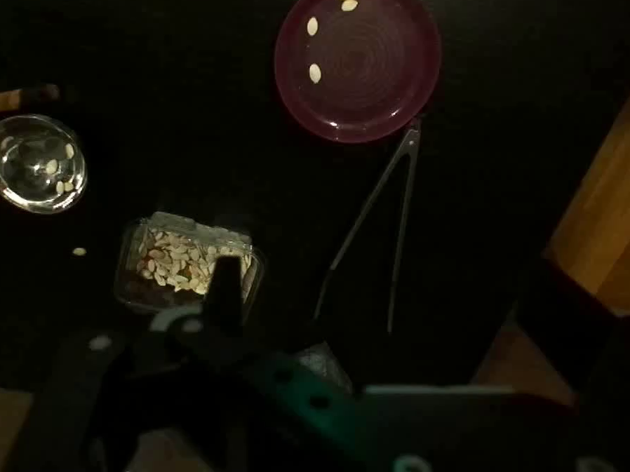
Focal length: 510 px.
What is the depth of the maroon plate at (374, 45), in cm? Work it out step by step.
True size ≈ 18.3 cm
Edges: (274, 58), (440, 58)
Size in pixels = 440 - 274 = 166 px
Depth = focal length · true size / size in pixels = 510 · 18.3 / 166 = 56.2 cm
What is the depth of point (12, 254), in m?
0.727
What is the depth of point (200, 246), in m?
0.674
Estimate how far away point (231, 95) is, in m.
0.612
